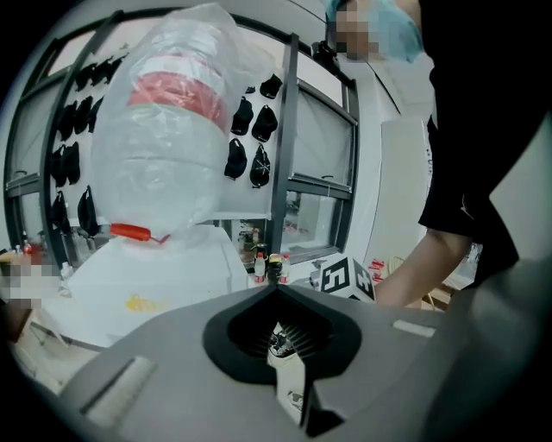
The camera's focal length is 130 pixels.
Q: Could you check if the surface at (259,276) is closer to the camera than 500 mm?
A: No
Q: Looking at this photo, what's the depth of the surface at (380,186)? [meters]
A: 1.018 m
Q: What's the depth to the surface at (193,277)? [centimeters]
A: 15.2 cm
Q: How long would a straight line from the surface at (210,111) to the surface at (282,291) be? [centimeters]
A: 24.7 cm
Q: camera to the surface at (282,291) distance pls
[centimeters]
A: 9.5 cm
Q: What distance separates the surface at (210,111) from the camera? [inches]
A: 5.8 in
